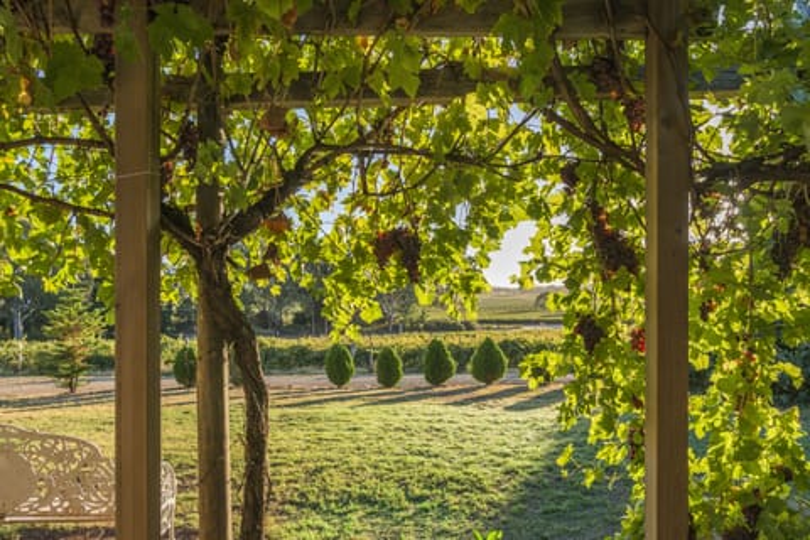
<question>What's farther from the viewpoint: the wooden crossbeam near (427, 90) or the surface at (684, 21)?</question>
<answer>The wooden crossbeam near (427, 90).</answer>
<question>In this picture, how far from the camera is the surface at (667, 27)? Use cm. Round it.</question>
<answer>About 394 cm.</answer>
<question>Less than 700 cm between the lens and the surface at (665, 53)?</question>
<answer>Yes.</answer>
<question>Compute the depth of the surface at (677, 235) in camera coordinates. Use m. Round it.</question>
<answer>About 3.92 m.</answer>
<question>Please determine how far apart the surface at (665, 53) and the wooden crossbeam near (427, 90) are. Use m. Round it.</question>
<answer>About 1.17 m.</answer>
